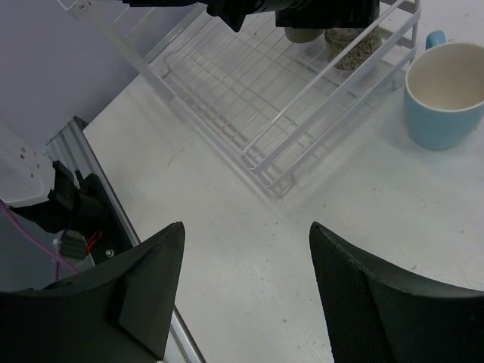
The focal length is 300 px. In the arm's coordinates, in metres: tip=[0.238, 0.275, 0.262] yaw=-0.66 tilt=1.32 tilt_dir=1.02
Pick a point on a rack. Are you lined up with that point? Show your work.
Rack: pixel (265, 96)
Spot straight below the gripper: (326, 279)
Error right in the picture ≈ -0.069 m
Error up in the picture ≈ 0.299 m
Picture right, in the arm's axes = (cos(yaw), sin(yaw)) = (cos(-0.66), sin(-0.66)) = (0.790, -0.613)
Picture up, in the arm's axes = (-sin(yaw), cos(yaw)) = (0.613, 0.790)
Move = error right * picture right + error up * picture up = -0.069 * (0.790, -0.613) + 0.299 * (0.613, 0.790) = (0.129, 0.279) m
New position = tip + move = (0.238, 0.275) + (0.129, 0.279) = (0.367, 0.554) m
Length of the move = sqrt(0.129^2 + 0.279^2) = 0.307 m
Lined up (within 0.02 m)? 0.307 >= 0.02, so no
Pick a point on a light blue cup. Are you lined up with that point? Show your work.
Light blue cup: pixel (444, 81)
Spot straight below the gripper: (326, 279)
Error right in the picture ≈ 0.159 m
Error up in the picture ≈ 0.189 m
Picture right, in the arm's axes = (cos(yaw), sin(yaw)) = (cos(-0.66), sin(-0.66)) = (0.790, -0.613)
Picture up, in the arm's axes = (-sin(yaw), cos(yaw)) = (0.613, 0.790)
Move = error right * picture right + error up * picture up = 0.159 * (0.790, -0.613) + 0.189 * (0.613, 0.790) = (0.241, 0.052) m
New position = tip + move = (0.238, 0.275) + (0.241, 0.052) = (0.479, 0.327) m
Length of the move = sqrt(0.241^2 + 0.052^2) = 0.247 m
Lined up (within 0.02 m)? 0.247 >= 0.02, so no
